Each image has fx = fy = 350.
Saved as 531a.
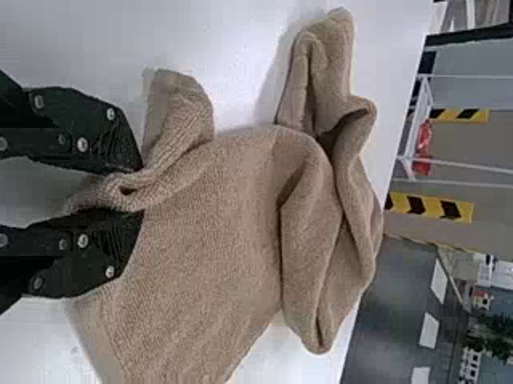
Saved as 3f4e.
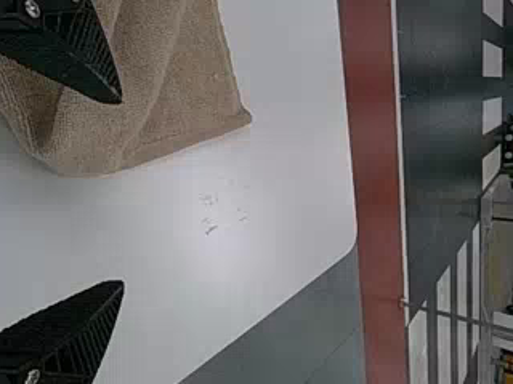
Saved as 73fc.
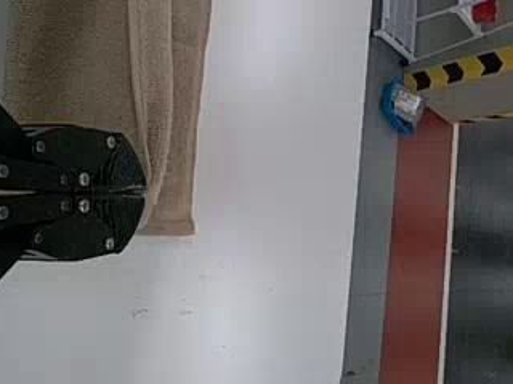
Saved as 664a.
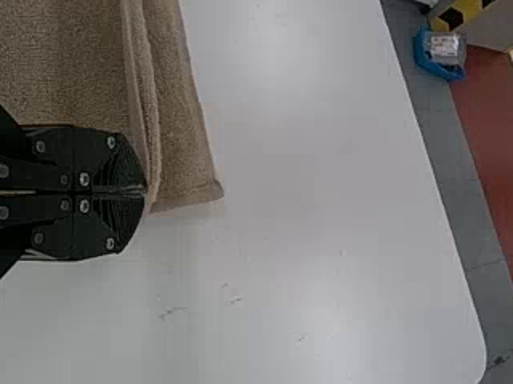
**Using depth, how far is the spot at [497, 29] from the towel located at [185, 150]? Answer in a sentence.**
The actual distance between the spot at [497, 29] and the towel located at [185, 150] is close to 254.9 cm.

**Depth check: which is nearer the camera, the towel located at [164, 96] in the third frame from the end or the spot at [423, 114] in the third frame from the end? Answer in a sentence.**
Looking at the towel located at [164, 96] in the third frame from the end and the spot at [423, 114] in the third frame from the end, what sits nearer the lens is the towel located at [164, 96] in the third frame from the end.

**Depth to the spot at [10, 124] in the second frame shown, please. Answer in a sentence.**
The spot at [10, 124] in the second frame shown is at a depth of 24.2 cm.

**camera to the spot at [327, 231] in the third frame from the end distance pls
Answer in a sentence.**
The image puts the spot at [327, 231] in the third frame from the end at a depth of 55.4 cm.

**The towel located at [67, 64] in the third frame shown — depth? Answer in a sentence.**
From the lens, the towel located at [67, 64] in the third frame shown is about 26.0 cm away.

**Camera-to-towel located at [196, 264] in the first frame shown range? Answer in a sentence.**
The distance between the lens and the towel located at [196, 264] in the first frame shown is 25.7 cm.

